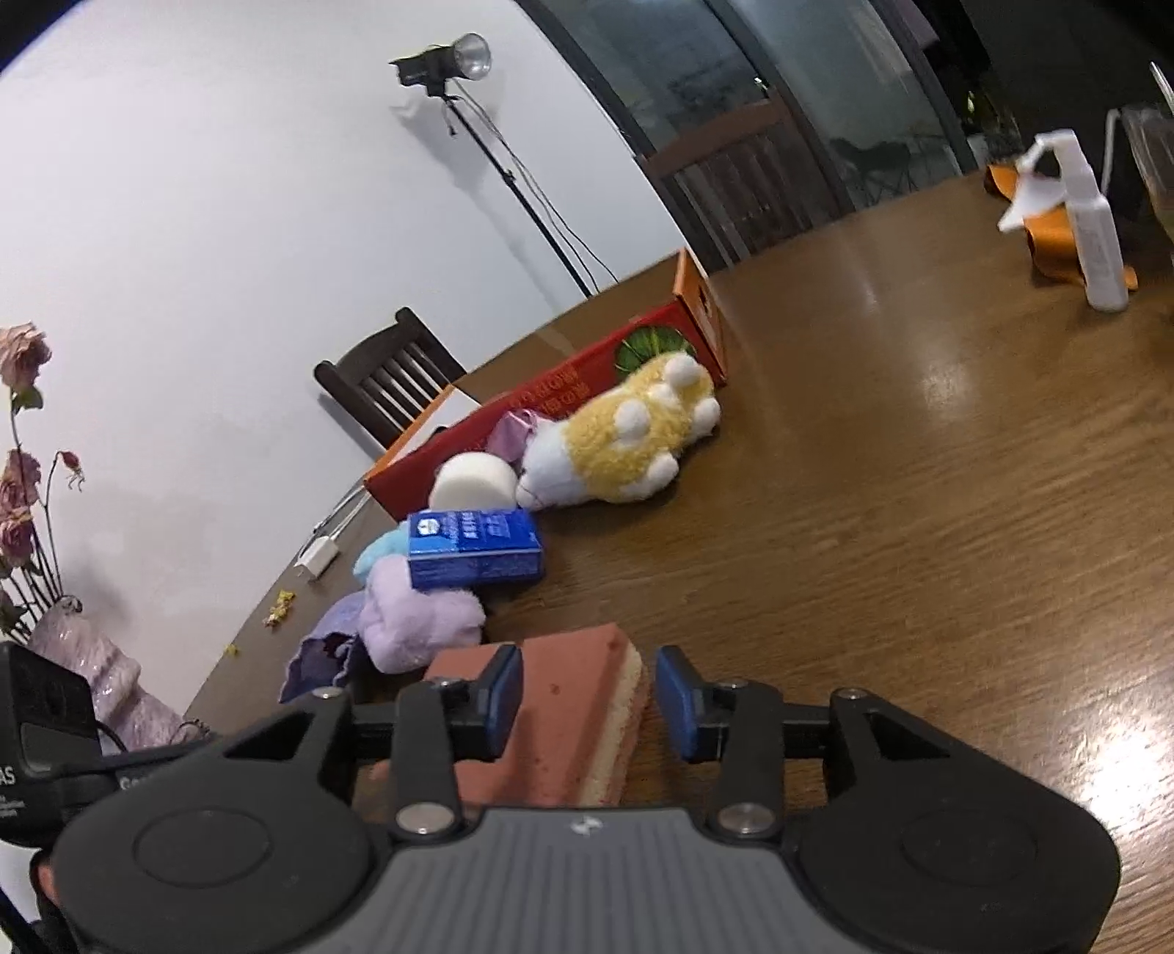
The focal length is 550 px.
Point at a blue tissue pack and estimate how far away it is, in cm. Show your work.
Position in the image: (454, 548)
Edges: (408, 551), (539, 542)
Size in pixels = √((539 - 408)² + (551 - 542)²) = 131 px
Real size ≈ 7.1 cm
Distance from the camera = focal length · real size / size in pixels = 550 · 7.1 / 131 = 29.8 cm
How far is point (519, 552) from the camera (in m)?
0.291
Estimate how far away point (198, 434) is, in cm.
73.9
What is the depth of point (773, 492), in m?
0.240
